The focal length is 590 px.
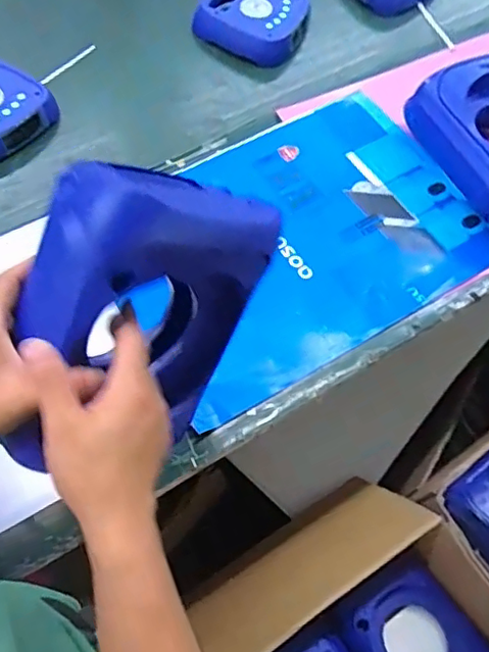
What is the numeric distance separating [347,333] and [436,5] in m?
0.636

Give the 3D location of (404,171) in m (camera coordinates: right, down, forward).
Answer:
(0.217, -0.213, 0.847)

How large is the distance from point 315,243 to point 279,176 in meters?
0.114

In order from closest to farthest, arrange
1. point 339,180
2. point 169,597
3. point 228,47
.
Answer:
point 169,597 → point 339,180 → point 228,47

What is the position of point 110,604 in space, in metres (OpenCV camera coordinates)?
(-0.074, 0.153, 0.319)

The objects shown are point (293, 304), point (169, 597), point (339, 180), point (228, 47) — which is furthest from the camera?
point (228, 47)

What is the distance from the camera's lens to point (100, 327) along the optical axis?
0.402 metres

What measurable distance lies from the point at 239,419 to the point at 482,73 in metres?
0.546

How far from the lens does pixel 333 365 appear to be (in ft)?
2.297

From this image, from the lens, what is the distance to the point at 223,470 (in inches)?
42.76

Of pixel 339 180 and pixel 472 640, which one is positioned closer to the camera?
pixel 339 180

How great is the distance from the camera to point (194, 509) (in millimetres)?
1067

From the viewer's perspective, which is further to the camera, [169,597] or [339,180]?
[339,180]

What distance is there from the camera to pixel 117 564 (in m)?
0.322

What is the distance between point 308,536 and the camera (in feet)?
3.097

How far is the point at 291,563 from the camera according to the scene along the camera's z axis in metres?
0.897

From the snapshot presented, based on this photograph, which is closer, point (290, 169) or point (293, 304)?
point (293, 304)

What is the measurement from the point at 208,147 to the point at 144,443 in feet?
1.967

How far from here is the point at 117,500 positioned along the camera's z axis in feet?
1.066

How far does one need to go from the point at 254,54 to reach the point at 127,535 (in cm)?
80.5

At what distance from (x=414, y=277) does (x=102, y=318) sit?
48.3 cm

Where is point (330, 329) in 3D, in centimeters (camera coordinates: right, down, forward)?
(9.9, 0.3, 72.8)

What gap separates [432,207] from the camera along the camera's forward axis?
828 millimetres
